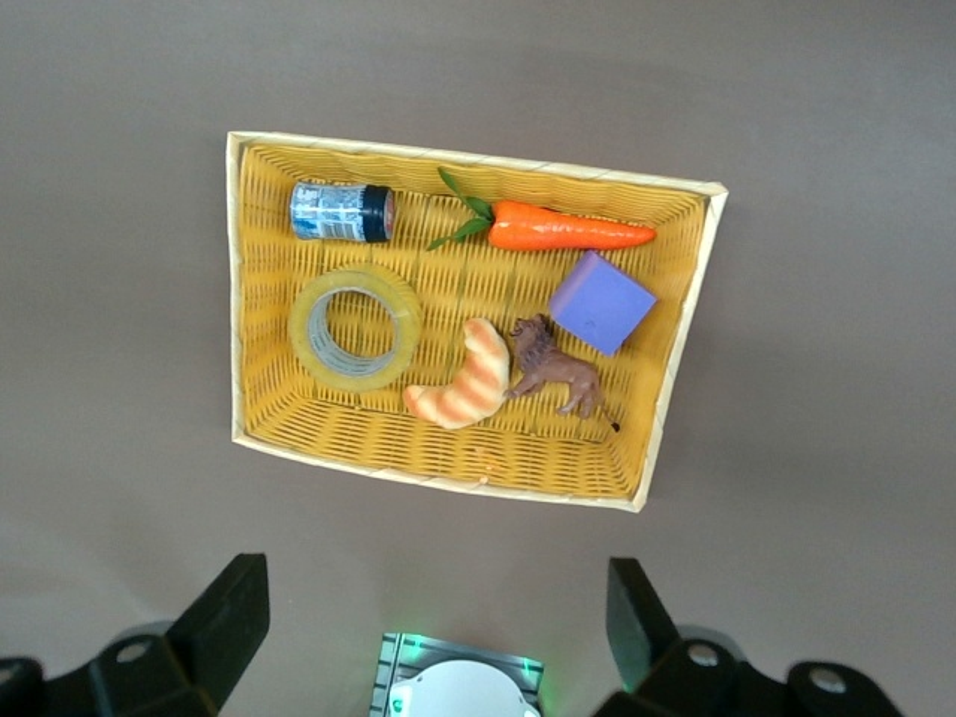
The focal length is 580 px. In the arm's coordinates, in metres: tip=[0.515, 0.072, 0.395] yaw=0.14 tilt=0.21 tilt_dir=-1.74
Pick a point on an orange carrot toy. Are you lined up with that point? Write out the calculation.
Orange carrot toy: at (523, 227)
Spot straight below the gripper: (492, 295)
Gap right in the picture: about 0.027 m
Gap up in the picture: about 0.064 m
Picture right, in the arm's axes = (cos(yaw), sin(yaw)) = (cos(0.14), sin(0.14)) = (0.990, 0.140)
Picture up, in the arm's axes = (-sin(yaw), cos(yaw)) = (-0.140, 0.990)
Move = gap right * picture right + gap up * picture up = 0.027 * (0.990, 0.140) + 0.064 * (-0.140, 0.990) = (0.018, 0.067) m
Target = tip + move = (0.515, 0.072) + (0.018, 0.067) = (0.533, 0.139) m
Distance to move = sqrt(0.018^2 + 0.067^2) = 0.069 m
Lined up (within 0.02 m)? 0.069 >= 0.02, so no
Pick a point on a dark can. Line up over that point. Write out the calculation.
Dark can: at (356, 212)
Spot straight below the gripper: (492, 295)
Gap right in the picture: about -0.109 m
Gap up in the picture: about 0.078 m
Picture right, in the arm's axes = (cos(yaw), sin(yaw)) = (cos(0.14), sin(0.14)) = (0.990, 0.140)
Picture up, in the arm's axes = (-sin(yaw), cos(yaw)) = (-0.140, 0.990)
Move = gap right * picture right + gap up * picture up = -0.109 * (0.990, 0.140) + 0.078 * (-0.140, 0.990) = (-0.119, 0.062) m
Target = tip + move = (0.515, 0.072) + (-0.119, 0.062) = (0.396, 0.134) m
Distance to move = sqrt((-0.119)^2 + 0.062^2) = 0.134 m
Lined up already (within 0.02 m)? 0.134 >= 0.02, so no
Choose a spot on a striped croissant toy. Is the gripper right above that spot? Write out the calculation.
Striped croissant toy: at (472, 396)
Spot straight below the gripper: (492, 295)
Gap right in the picture: about -0.018 m
Gap up in the picture: about -0.088 m
Picture right, in the arm's axes = (cos(yaw), sin(yaw)) = (cos(0.14), sin(0.14)) = (0.990, 0.140)
Picture up, in the arm's axes = (-sin(yaw), cos(yaw)) = (-0.140, 0.990)
Move = gap right * picture right + gap up * picture up = -0.018 * (0.990, 0.140) + (-0.088) * (-0.140, 0.990) = (-0.005, -0.090) m
Target = tip + move = (0.515, 0.072) + (-0.005, -0.090) = (0.510, -0.018) m
Distance to move = sqrt((-0.005)^2 + (-0.090)^2) = 0.090 m
Lined up (within 0.02 m)? 0.090 >= 0.02, so no
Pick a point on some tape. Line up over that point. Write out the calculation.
Tape: at (339, 369)
Spot straight below the gripper: (492, 295)
Gap right in the picture: about -0.137 m
Gap up in the picture: about -0.061 m
Picture right, in the arm's axes = (cos(yaw), sin(yaw)) = (cos(0.14), sin(0.14)) = (0.990, 0.140)
Picture up, in the arm's axes = (-sin(yaw), cos(yaw)) = (-0.140, 0.990)
Move = gap right * picture right + gap up * picture up = -0.137 * (0.990, 0.140) + (-0.061) * (-0.140, 0.990) = (-0.127, -0.080) m
Target = tip + move = (0.515, 0.072) + (-0.127, -0.080) = (0.388, -0.008) m
Distance to move = sqrt((-0.127)^2 + (-0.080)^2) = 0.150 m
Lined up already (within 0.02 m)? 0.150 >= 0.02, so no
